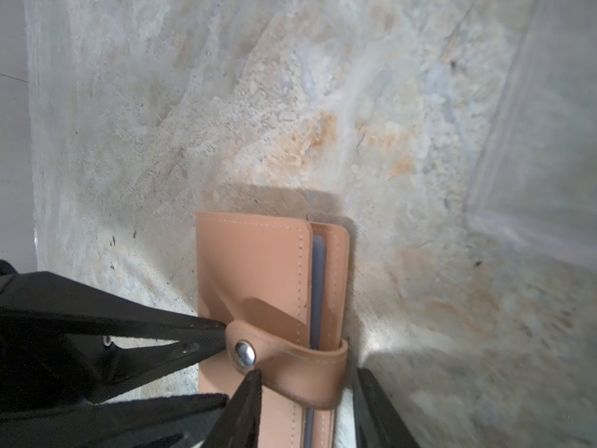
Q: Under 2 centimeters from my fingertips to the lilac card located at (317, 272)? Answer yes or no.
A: no
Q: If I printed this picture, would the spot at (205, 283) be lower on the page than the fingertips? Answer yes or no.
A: no
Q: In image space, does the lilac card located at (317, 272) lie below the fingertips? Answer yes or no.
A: no
